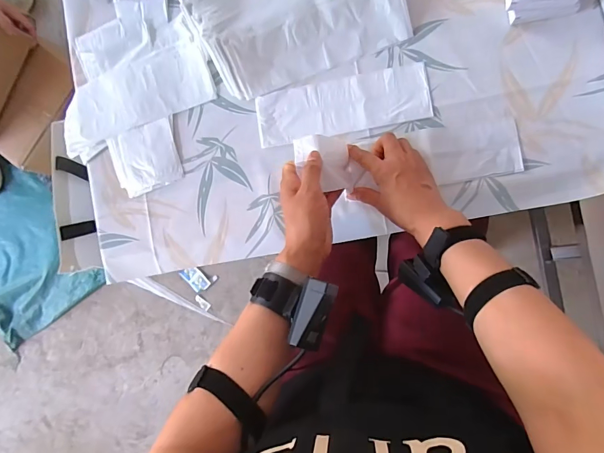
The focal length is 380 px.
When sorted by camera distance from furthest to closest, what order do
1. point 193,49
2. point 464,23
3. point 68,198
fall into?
point 68,198 → point 193,49 → point 464,23

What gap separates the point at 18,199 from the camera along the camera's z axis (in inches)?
50.14

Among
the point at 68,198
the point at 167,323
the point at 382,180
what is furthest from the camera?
the point at 167,323

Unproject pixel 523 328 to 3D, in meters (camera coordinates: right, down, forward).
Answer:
(0.189, 0.087, 0.309)

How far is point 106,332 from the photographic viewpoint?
1210 millimetres

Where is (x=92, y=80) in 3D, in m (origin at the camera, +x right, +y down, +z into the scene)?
(-0.319, -0.225, 0.622)

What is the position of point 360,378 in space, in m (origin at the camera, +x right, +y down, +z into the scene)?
(0.065, 0.166, 0.413)

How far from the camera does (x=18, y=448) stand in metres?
1.277

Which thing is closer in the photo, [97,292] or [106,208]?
[106,208]

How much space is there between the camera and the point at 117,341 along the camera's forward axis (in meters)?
1.206

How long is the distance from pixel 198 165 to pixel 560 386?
1.698 ft

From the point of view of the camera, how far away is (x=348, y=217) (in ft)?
1.787

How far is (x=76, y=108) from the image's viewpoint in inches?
24.74

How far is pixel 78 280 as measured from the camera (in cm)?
121.5

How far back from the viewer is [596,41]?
0.496 metres

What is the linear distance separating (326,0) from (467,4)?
0.660 feet

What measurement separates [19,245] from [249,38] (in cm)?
113.0

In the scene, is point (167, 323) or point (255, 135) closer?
point (255, 135)

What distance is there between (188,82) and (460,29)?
0.405 meters

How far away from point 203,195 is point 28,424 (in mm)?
1168

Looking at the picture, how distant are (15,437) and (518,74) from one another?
1688mm

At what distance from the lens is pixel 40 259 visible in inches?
49.64
